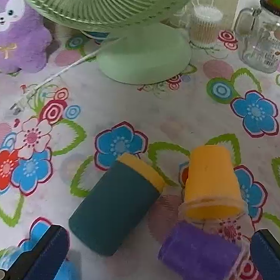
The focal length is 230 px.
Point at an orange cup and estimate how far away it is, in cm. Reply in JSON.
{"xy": [210, 184], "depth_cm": 23.2}
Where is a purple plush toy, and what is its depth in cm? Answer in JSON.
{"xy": [16, 25], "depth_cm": 29.6}
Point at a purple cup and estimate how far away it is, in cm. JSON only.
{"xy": [199, 256], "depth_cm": 20.6}
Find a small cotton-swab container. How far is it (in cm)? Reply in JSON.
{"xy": [206, 25], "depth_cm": 36.0}
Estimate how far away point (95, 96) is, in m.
0.360
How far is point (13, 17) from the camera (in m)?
0.285
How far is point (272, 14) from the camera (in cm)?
27.5
